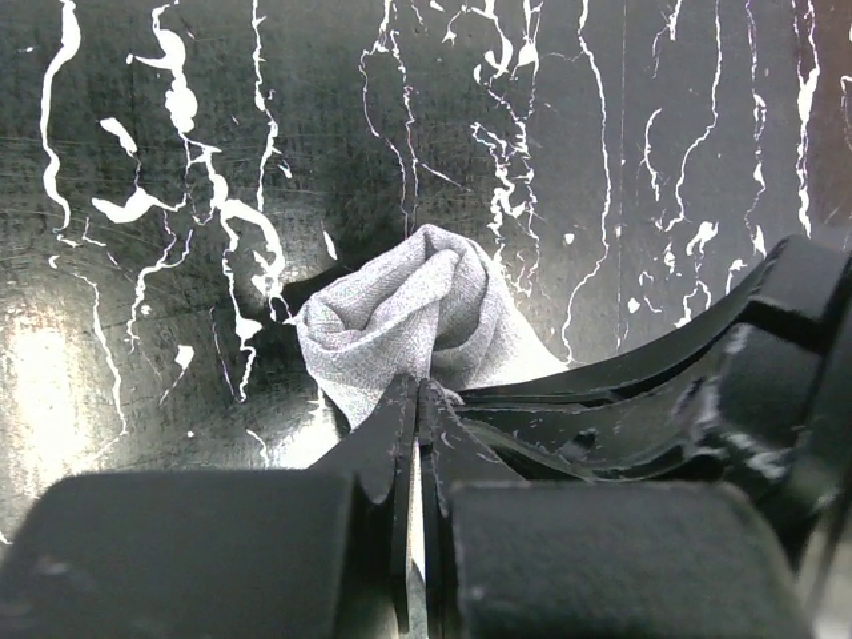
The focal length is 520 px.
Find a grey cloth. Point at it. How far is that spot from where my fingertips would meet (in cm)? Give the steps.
Where the fingertips would meet: at (421, 391), depth ~ 14.9 cm
Grey cloth: at (427, 309), depth ~ 15.2 cm
Ahead = object depth - fingertip depth = 15.2 - 14.9 = 0.3 cm
Right of the fingertips ~ 0.2 cm
Down from the fingertips ~ -2.4 cm
Distance = sqrt(ahead**2 + right**2 + down**2) = sqrt(0.3**2 + 0.2**2 + (-2.4)**2) = 2.4 cm
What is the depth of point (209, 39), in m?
0.156
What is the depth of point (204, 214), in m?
0.162
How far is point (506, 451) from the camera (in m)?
0.122
